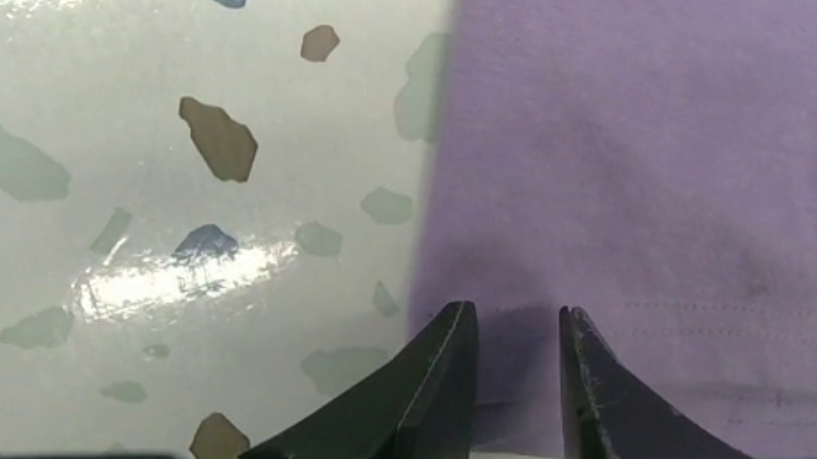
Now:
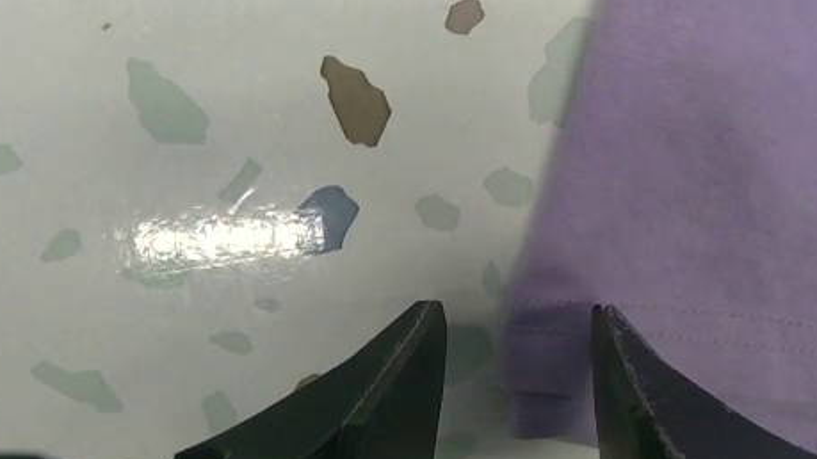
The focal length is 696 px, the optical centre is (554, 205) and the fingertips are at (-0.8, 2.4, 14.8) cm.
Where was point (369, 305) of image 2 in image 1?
[262, 338]
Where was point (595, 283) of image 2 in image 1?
[488, 290]
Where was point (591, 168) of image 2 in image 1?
[467, 178]
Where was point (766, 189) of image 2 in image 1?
[642, 180]
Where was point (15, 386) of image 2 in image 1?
out of view
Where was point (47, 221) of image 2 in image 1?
out of view
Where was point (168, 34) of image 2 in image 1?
[13, 92]
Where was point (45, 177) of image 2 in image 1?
out of view
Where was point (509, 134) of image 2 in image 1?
[380, 154]
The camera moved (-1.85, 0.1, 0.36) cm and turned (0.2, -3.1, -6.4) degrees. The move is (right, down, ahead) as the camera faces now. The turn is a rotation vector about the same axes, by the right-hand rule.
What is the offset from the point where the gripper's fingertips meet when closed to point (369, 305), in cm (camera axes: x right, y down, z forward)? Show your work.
Match in image 1: (262, 338)
Lens distortion: small
Corrected for the turn = (262, 338) rotated by (-0.2, 3.1, 6.4) degrees = (292, 307)
Shift in x = 292 - 369 = -77 px
Pixels from centre = 292 - 554 = -262 px
Depth = (focal length · move right - pixels from centre · move ahead) / shift = (696 · (-1.85) - (-262) · 0.36) / (-77) = (-1287.6 - (-94.32)) / (-77) = -1193.28 / (-77) = 15.5 cm
Right of the camera = (x - centre x) · depth / focal length = (369 - 554) · 15.5 / 696 = -4.1 cm
Down from the camera = (y - centre y) · depth / focal length = (305 - 205) · 15.5 / 696 = 2.2 cm
Offset = (right, down, depth) - fingertips = (-4.1, 2.2, 15.5) - (-0.8, 2.4, 14.8) = (-3.3, -0.2, 0.7) cm
If I closed now, would that point be between the fingertips? maybe
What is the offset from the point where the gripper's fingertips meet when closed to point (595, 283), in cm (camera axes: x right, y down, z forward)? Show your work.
Match in image 1: (488, 290)
Lens distortion: small
Corrected for the turn = (488, 290) rotated by (-0.2, 3.1, 6.4) degrees = (517, 286)
Shift in x = 517 - 595 = -78 px
Pixels from centre = 517 - 554 = -37 px
Depth = (focal length · move right - pixels from centre · move ahead) / shift = (696 · (-1.85) - (-37) · 0.36) / (-78) = (-1287.6 - (-13.32)) / (-78) = -1274.28 / (-78) = 16.3 cm
Right of the camera = (x - centre x) · depth / focal length = (595 - 554) · 16.3 / 696 = 1.0 cm
Down from the camera = (y - centre y) · depth / focal length = (283 - 205) · 16.3 / 696 = 1.8 cm
Offset = (right, down, depth) - fingertips = (1.0, 1.8, 16.3) - (-0.8, 2.4, 14.8) = (1.8, -0.6, 1.5) cm
If I closed now, would that point be between the fingertips? maybe
